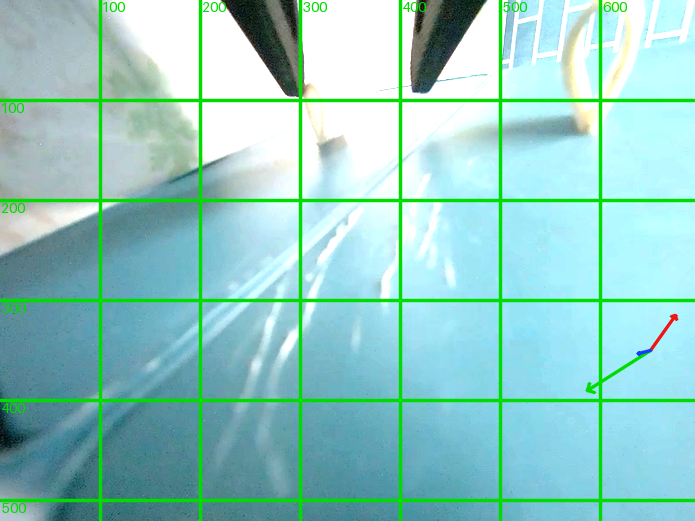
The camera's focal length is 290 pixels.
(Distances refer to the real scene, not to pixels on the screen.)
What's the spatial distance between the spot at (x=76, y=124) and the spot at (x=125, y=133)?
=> 0.01 m
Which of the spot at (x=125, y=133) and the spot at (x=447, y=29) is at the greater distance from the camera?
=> the spot at (x=125, y=133)
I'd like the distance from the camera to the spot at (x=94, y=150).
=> 0.09 m
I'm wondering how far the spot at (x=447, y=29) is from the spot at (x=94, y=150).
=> 0.10 m
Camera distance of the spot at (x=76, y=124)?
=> 0.08 m
